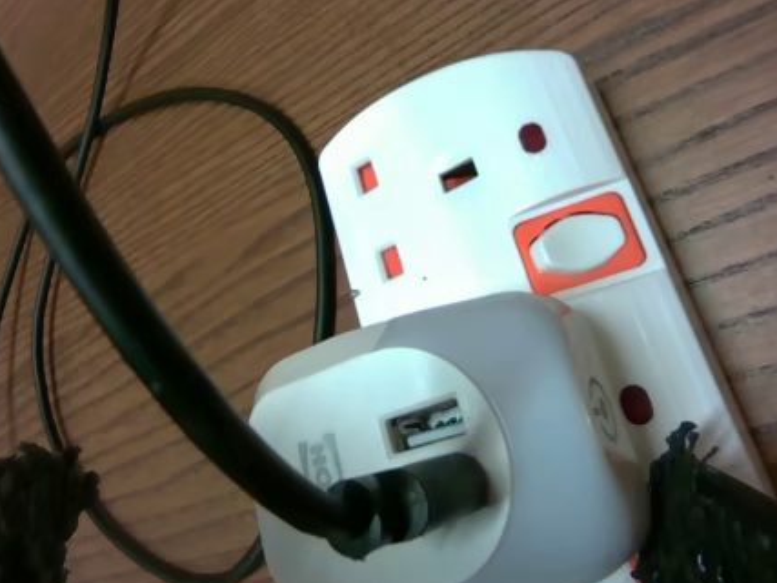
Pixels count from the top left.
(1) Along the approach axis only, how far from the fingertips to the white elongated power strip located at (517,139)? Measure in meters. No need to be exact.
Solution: The white elongated power strip located at (517,139): 0.05 meters.
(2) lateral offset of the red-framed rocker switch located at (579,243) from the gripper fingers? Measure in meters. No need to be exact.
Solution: From here, 0.04 meters right.
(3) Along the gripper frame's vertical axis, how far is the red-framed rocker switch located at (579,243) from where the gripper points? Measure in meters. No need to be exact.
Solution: The up/down offset of the red-framed rocker switch located at (579,243) from the tool axis, in the gripper frame, is 0.03 meters up.
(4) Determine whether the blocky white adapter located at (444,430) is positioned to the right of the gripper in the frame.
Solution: Yes
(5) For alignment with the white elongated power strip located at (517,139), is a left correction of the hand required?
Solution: No
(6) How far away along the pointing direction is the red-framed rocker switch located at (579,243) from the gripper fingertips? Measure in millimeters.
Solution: I'd say 34 millimeters.
